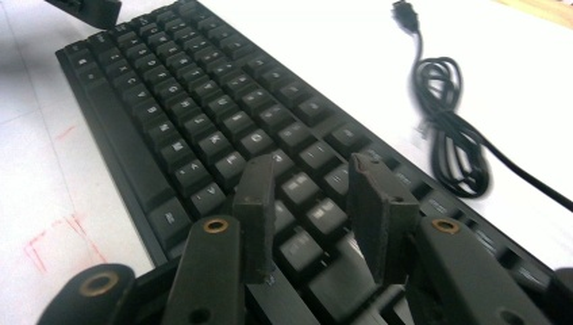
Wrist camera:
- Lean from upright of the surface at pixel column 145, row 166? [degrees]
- 86 deg
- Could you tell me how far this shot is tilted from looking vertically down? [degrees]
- 37 deg
